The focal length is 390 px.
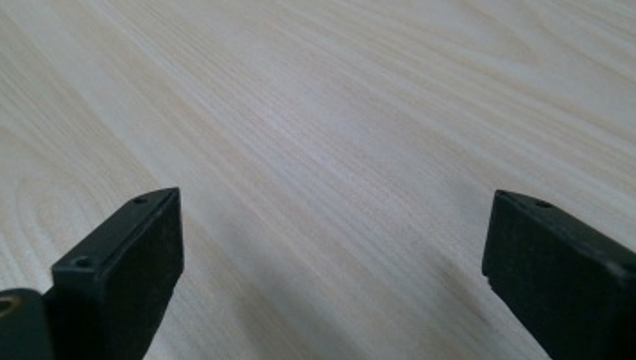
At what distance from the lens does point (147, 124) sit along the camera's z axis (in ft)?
0.486

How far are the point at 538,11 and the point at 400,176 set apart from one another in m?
0.097

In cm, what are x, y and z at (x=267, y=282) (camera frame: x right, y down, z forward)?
(-1.5, 3.1, 11.8)

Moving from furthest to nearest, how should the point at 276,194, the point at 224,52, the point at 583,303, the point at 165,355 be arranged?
the point at 224,52 > the point at 276,194 > the point at 165,355 > the point at 583,303

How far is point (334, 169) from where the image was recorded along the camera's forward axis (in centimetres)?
13.5

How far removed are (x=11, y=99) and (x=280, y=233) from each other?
13.5 centimetres

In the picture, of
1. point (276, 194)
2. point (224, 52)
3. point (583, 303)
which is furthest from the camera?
point (224, 52)

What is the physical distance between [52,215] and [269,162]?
8.0 centimetres

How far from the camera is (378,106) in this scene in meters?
0.145

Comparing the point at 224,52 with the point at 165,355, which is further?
the point at 224,52

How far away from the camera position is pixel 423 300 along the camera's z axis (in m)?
0.114

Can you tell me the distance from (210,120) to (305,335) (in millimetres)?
85

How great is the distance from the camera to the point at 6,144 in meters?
0.148

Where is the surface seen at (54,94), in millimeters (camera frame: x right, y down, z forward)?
(-112, -37, 159)

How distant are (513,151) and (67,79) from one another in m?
0.180

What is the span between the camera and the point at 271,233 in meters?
0.125

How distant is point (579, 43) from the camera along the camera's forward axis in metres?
0.153

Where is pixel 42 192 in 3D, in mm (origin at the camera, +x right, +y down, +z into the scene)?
(-102, 5, 137)

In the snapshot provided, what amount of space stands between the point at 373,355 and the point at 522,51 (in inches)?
4.93

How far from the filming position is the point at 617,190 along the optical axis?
12.6 centimetres

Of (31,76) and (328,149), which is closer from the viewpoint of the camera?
(328,149)

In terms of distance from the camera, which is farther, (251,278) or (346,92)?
(346,92)

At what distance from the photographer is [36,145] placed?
0.482 ft
